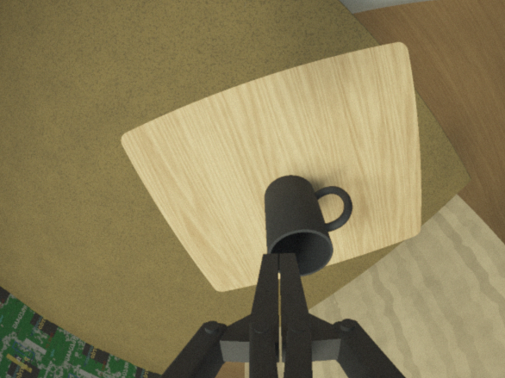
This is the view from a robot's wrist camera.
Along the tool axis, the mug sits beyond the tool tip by 13.9 centimeters.
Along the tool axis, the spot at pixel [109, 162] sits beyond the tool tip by 19.7 centimeters.
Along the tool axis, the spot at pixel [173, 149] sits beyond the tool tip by 19.9 centimeters.
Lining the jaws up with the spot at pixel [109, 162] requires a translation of 22.3 centimeters left and 2.5 centimeters up.
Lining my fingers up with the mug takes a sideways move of 2.4 centimeters right.
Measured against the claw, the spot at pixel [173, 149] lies left.
